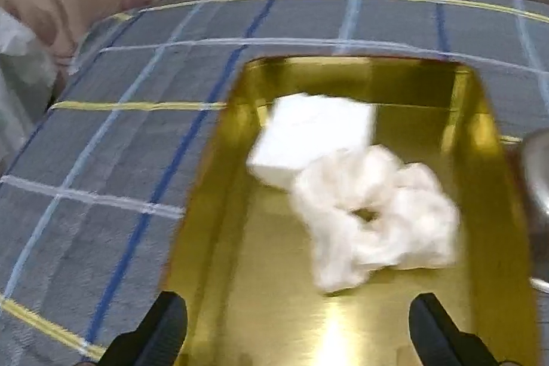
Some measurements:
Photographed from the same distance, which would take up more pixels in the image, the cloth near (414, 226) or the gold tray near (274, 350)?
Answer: the gold tray
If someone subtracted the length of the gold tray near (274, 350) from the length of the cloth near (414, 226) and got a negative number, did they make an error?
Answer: no
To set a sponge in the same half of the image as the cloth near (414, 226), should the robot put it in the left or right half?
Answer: right
